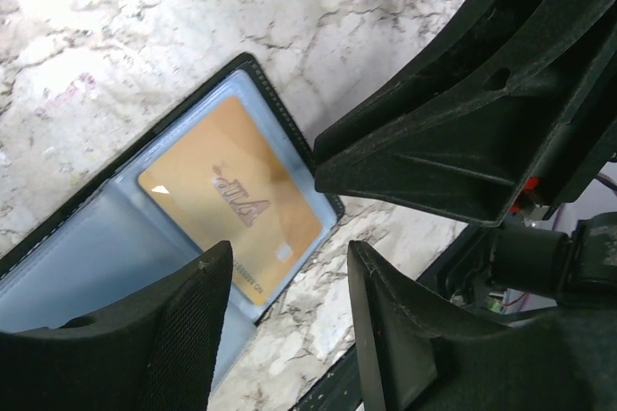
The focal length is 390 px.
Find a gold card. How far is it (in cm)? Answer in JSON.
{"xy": [219, 182], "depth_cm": 16.5}
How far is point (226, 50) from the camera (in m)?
0.169
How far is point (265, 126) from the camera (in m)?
0.178
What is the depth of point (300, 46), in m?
0.198
